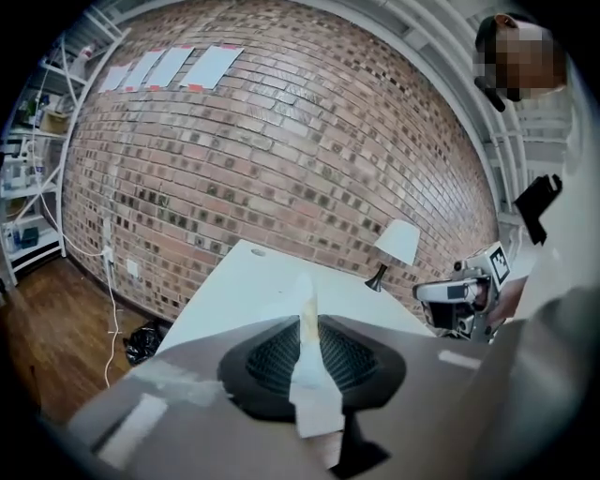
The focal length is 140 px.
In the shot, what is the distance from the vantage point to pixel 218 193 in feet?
1.71

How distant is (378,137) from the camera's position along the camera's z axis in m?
0.56

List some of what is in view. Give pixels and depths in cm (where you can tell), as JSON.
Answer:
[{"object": "black bag", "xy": [141, 342]}, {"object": "white tissue", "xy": [308, 375], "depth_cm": 16.8}, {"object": "white desk lamp", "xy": [398, 247], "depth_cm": 56.3}]

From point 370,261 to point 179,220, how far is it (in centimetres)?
99.4

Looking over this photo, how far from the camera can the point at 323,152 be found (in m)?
0.55

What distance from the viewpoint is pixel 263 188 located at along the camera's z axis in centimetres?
55.3

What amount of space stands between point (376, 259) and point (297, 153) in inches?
27.07

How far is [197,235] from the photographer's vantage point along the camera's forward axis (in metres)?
0.55

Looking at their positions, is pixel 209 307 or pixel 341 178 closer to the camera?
pixel 209 307

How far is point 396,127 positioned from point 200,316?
108.1 cm

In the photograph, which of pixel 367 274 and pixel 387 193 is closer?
pixel 387 193

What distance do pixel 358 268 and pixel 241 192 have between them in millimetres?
701

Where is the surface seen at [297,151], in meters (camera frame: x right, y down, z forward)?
(-0.027, -0.395, 0.531)

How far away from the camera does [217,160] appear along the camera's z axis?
0.48 metres

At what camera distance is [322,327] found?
0.10 m

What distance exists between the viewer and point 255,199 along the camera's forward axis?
0.56m

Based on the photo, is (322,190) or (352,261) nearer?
(322,190)

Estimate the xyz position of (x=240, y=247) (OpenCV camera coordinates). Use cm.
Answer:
(-23.7, 1.0, 50.2)
